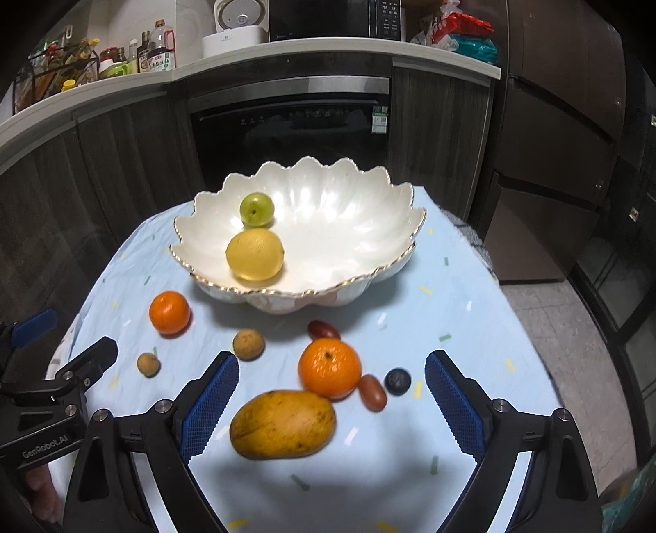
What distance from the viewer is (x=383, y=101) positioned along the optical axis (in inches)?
22.32

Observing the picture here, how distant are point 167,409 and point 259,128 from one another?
756 millimetres

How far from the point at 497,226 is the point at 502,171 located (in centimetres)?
19.6

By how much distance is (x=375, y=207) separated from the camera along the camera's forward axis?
32.9cm

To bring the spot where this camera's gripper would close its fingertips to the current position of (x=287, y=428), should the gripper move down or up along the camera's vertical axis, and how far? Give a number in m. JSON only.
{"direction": "down", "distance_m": 0.054}

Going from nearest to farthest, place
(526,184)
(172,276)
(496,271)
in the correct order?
(172,276)
(526,184)
(496,271)

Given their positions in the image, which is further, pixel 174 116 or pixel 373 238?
pixel 174 116

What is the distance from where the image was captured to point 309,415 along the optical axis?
0.141 meters

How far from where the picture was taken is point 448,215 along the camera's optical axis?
37.3 centimetres

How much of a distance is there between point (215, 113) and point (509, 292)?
4.228 feet

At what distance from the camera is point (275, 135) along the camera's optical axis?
0.636 meters

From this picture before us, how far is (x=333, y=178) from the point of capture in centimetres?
36.9

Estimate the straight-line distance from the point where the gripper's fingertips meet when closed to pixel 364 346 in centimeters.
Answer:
9.1

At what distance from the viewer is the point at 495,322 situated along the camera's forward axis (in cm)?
21.6

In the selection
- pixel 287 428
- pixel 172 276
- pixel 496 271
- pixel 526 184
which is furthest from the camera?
pixel 496 271

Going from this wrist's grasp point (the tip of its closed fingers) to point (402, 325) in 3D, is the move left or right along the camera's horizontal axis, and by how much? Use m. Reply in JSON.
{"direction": "right", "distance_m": 0.065}

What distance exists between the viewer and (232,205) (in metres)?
0.335

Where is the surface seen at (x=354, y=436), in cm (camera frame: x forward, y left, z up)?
(15.7, -1.7, -11.1)

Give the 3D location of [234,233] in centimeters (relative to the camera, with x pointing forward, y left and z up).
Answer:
(32.7, 13.4, 6.7)

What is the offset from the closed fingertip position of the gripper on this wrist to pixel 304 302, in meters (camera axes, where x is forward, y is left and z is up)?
(0.067, 0.022, 0.020)

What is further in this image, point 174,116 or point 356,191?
point 174,116

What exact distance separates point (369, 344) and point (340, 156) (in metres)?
0.641

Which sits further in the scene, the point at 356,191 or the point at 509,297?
the point at 509,297

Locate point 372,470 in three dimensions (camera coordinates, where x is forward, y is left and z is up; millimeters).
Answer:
(137, -28, -130)

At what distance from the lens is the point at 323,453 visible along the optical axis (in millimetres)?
148

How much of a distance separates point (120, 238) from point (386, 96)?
76.6 cm

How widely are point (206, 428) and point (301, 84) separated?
2.449 ft
